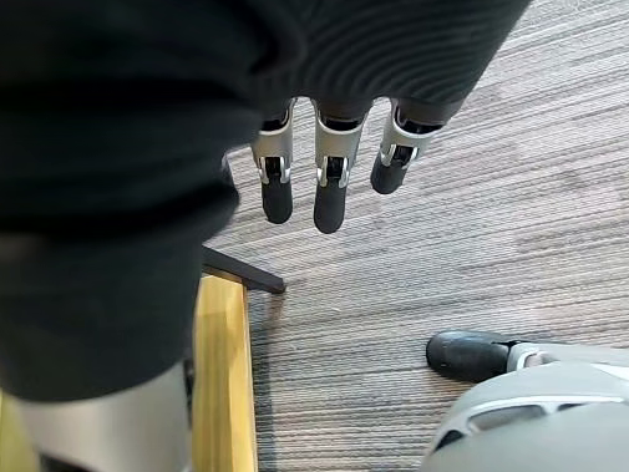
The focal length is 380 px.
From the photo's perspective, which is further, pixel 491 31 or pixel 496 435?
pixel 496 435

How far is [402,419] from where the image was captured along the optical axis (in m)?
0.514

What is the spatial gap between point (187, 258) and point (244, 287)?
501 millimetres

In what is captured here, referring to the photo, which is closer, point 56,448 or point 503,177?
point 56,448

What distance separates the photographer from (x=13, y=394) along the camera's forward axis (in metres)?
0.048

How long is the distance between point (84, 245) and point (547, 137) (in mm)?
618

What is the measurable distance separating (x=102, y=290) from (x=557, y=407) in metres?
0.152

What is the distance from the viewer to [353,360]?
21.77 inches

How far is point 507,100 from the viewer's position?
0.563 meters

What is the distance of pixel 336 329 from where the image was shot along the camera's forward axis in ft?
1.872

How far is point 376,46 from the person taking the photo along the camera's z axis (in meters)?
0.064

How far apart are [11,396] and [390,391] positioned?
53.7 centimetres

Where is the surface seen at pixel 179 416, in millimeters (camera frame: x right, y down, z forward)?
(-22, 30, 61)

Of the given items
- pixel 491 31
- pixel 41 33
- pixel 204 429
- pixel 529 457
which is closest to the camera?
pixel 41 33

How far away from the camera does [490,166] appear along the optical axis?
55.1 cm

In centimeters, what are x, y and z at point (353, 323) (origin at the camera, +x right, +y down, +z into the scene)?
(5.7, 13.0, 56.5)

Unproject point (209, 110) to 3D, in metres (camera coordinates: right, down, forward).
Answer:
(-0.013, -0.016, 0.047)

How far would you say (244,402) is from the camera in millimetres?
499

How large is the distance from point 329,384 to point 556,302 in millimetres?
321

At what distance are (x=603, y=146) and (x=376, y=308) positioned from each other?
1.215 ft

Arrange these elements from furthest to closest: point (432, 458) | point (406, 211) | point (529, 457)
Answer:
1. point (406, 211)
2. point (432, 458)
3. point (529, 457)

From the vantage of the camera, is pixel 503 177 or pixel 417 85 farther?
pixel 503 177

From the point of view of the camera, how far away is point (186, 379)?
6.4cm
